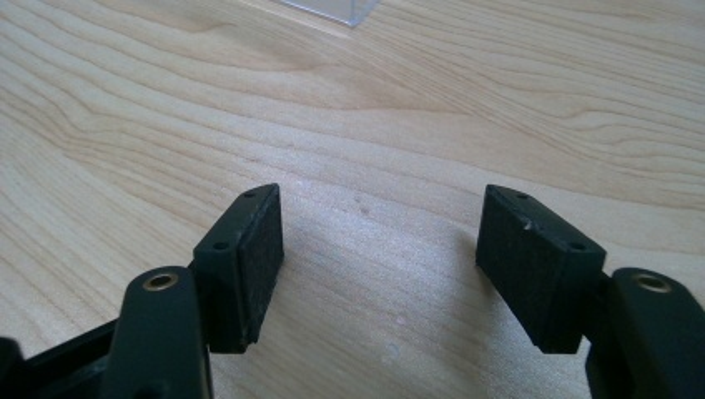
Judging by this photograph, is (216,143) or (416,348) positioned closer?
(416,348)

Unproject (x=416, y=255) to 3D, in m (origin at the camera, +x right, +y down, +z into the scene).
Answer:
(0.019, 0.017, 0.109)

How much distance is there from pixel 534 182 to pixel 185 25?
0.523 ft

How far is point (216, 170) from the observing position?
4.86 inches

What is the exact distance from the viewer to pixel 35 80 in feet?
0.47

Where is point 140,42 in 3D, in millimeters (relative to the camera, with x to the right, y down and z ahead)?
(-92, -68, 155)

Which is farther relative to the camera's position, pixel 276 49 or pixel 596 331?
pixel 276 49

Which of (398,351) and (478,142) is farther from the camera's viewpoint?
(478,142)

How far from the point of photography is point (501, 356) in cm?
9.5

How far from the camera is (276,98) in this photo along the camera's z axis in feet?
0.46

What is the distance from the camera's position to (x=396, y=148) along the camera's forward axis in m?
0.13

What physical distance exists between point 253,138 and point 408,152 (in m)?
0.06

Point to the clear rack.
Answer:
(333,9)

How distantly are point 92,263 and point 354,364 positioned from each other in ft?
0.27

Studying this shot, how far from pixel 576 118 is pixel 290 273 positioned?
11.9cm

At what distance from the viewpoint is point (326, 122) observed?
13.4cm

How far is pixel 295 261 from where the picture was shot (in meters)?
0.11

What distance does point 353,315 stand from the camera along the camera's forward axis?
10.0 centimetres
